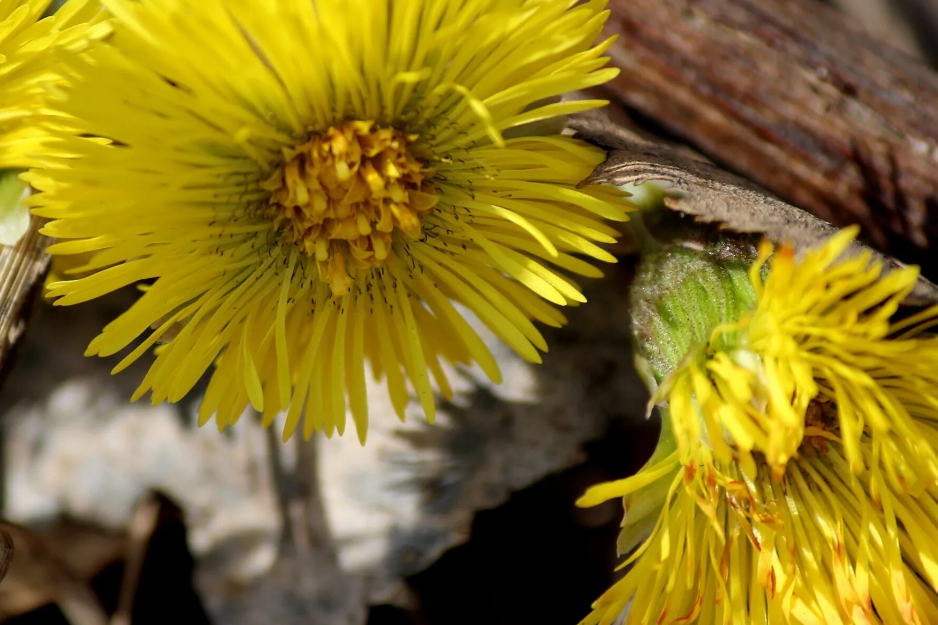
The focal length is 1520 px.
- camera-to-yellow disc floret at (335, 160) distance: 2.7 inches
